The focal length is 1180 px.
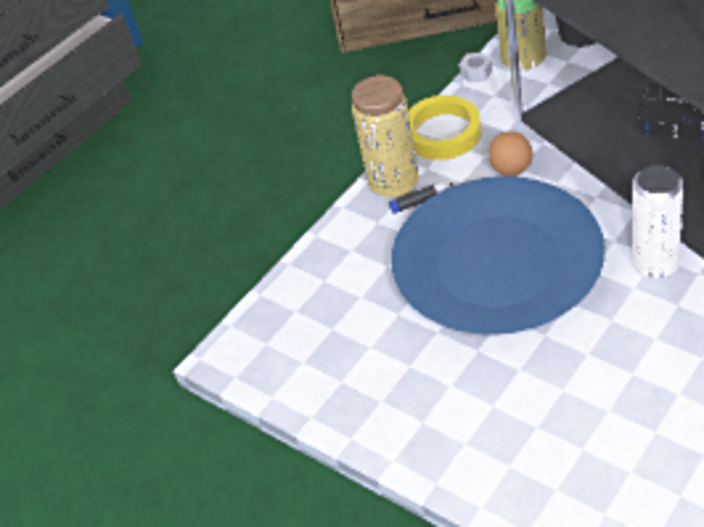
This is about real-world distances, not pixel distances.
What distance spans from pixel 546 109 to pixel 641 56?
0.970ft

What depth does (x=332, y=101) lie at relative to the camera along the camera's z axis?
2.769 meters

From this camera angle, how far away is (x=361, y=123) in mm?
1397

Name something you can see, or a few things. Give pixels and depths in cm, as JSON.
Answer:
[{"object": "jar", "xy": [528, 30], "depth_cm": 155.3}, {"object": "box", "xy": [670, 115], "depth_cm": 144.8}]

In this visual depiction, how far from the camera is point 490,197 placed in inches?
56.53

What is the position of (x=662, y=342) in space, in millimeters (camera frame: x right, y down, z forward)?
(337, 87, 1260)

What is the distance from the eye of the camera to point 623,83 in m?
1.545

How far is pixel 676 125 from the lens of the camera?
1444 mm

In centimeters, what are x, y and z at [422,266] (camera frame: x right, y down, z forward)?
(8.2, 0.3, 138.2)

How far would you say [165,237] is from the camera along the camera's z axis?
2.550m

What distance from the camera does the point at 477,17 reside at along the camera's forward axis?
2850 mm

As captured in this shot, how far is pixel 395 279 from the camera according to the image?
4.463 feet

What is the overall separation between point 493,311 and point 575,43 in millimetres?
494
